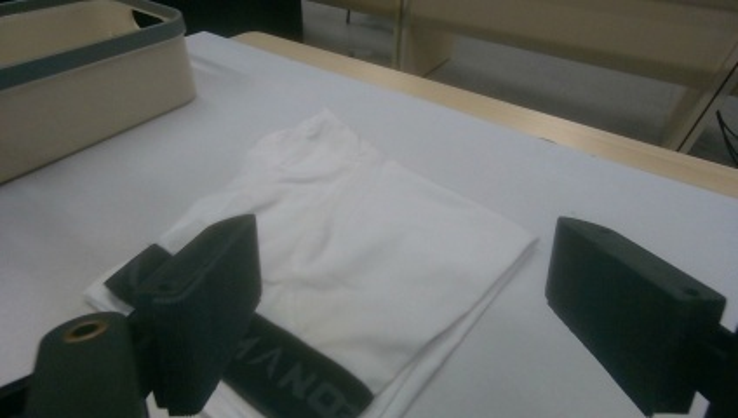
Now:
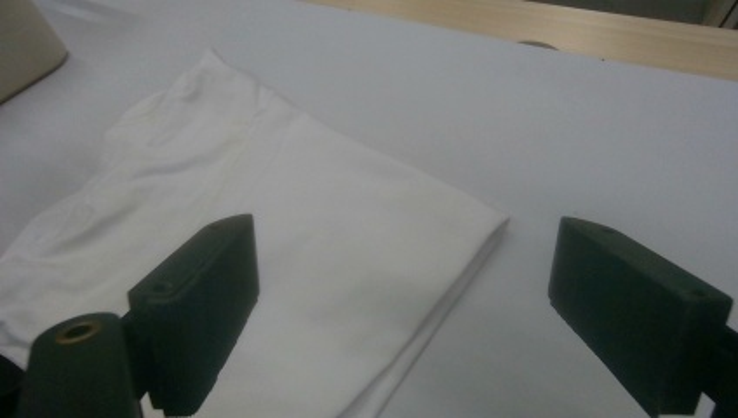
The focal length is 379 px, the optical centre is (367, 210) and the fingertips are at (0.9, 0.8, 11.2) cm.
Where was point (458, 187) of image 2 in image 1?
[502, 217]
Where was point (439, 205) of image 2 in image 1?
[490, 226]
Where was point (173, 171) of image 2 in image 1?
[302, 183]
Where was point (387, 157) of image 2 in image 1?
[451, 193]
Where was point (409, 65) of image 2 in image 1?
[462, 139]
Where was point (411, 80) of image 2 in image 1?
[464, 149]
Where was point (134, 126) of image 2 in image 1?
[269, 149]
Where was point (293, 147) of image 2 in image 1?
[387, 179]
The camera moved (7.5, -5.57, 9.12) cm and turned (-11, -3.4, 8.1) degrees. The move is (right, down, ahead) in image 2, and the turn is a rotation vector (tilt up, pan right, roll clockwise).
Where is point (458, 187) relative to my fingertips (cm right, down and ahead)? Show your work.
In image 1: (502, 217)
Lens distortion: small
Corrected for the turn = (502, 217) rotated by (11, 3.4, -8.1) degrees = (525, 121)
Disparity in x = 525 - 458 = 67 px
Pixels from centre = 525 - 367 = 158 px
Depth = (focal length * move right - pixels from centre * move ahead) / disparity = (379 * 7.5 - 158 * 9.12) / 67 = (2842.5 - 1440.96) / 67 = 1401.54 / 67 = 20.9 cm
Right of the camera = (x - centre x) * depth / focal length = (458 - 367) * 20.9 / 379 = 5.0 cm
Down from the camera = (y - centre y) * depth / focal length = (187 - 210) * 20.9 / 379 = -1.3 cm
Offset = (right, down, depth) - fingertips = (5.0, -1.3, 20.9) - (0.9, 0.8, 11.2) = (4.1, -2.1, 9.7) cm
Is that point where the fingertips would close? no
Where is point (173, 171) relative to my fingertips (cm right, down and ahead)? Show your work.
In image 1: (302, 183)
Lens distortion: small
Corrected for the turn = (302, 183) rotated by (11, 3.4, -8.1) degrees = (315, 117)
Disparity in x = 315 - 173 = 142 px
Pixels from centre = 315 - 367 = -52 px
Depth = (focal length * move right - pixels from centre * move ahead) / disparity = (379 * 7.5 - (-52) * 9.12) / 142 = (2842.5 - (-474.24)) / 142 = 3316.74 / 142 = 23.4 cm
Right of the camera = (x - centre x) * depth / focal length = (173 - 367) * 23.4 / 379 = -12.0 cm
Down from the camera = (y - centre y) * depth / focal length = (171 - 210) * 23.4 / 379 = -2.4 cm
Offset = (right, down, depth) - fingertips = (-12.0, -2.4, 23.4) - (0.9, 0.8, 11.2) = (-12.9, -3.2, 12.2) cm
Is that point where the fingertips would close? no
